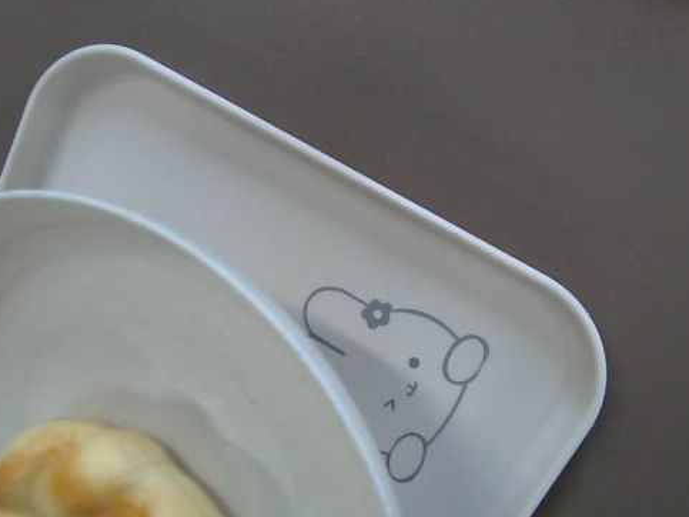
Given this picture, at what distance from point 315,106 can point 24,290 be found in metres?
0.110

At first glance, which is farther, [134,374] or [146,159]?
[146,159]

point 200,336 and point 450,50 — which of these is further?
point 450,50

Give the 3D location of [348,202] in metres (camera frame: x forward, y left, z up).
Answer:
(0.223, -0.001, 0.019)

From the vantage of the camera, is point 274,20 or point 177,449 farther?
point 274,20

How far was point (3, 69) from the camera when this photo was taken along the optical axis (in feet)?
0.838

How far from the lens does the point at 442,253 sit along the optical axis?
216 mm

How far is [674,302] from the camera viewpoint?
0.659 feet

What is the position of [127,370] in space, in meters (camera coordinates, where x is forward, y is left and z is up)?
(0.200, 0.066, -0.034)

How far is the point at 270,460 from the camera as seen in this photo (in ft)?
0.613

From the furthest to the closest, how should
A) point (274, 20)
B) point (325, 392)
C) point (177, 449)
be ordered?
1. point (274, 20)
2. point (177, 449)
3. point (325, 392)

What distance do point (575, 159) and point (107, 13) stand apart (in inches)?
6.69

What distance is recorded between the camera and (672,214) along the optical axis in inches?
7.81

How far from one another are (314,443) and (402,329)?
0.057 meters

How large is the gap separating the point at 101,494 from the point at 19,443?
0.035 meters

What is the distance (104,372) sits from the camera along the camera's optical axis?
20.3 centimetres

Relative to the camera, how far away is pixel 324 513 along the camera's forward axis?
0.596 ft

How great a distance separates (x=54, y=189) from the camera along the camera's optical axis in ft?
0.832

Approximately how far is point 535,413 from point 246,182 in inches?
4.91

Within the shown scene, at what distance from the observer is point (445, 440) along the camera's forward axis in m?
0.221

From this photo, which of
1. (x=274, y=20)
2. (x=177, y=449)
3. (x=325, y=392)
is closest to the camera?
(x=325, y=392)

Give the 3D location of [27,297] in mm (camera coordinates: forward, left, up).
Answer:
(206, 99, -12)

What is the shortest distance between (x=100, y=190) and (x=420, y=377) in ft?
0.448
